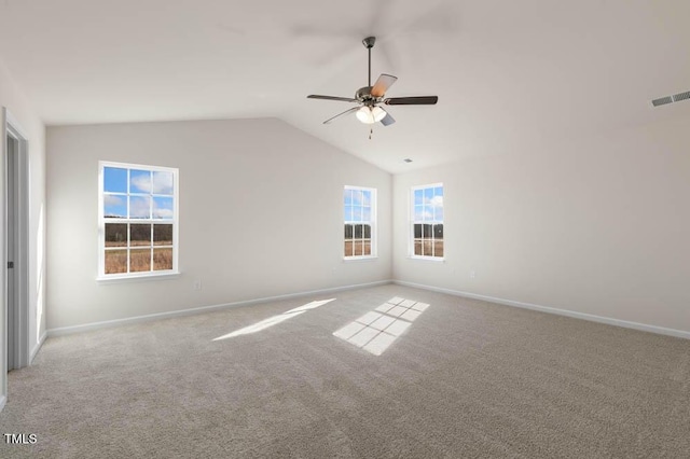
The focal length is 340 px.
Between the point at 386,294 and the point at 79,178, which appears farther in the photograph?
the point at 386,294

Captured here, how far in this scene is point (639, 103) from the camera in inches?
147

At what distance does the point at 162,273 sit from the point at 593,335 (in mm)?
5486

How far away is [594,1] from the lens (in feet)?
8.28

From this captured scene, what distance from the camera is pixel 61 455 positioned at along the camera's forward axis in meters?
1.89

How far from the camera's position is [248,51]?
3.05m

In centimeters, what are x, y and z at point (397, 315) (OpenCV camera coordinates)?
(75, 123, 490)

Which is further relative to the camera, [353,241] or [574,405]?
[353,241]

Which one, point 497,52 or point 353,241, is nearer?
point 497,52

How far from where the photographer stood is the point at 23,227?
3.12 m

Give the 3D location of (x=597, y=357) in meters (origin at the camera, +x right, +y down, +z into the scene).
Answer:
(2.44, 1.23, 3.31)

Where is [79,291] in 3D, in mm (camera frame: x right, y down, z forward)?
(-3220, 751, 4148)

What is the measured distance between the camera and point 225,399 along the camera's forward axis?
2.52 m

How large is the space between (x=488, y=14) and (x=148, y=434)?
12.7ft

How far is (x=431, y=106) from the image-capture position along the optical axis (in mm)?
4469

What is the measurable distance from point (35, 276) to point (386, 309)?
4.22 metres

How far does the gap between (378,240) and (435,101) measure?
4.50m

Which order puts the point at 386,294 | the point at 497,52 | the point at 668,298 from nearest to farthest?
the point at 497,52 < the point at 668,298 < the point at 386,294

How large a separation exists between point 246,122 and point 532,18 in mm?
4093

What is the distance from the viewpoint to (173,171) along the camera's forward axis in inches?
191

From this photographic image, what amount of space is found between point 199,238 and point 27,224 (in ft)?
6.65

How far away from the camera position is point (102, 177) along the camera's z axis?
4.34 m

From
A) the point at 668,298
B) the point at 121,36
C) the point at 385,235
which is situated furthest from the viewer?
the point at 385,235
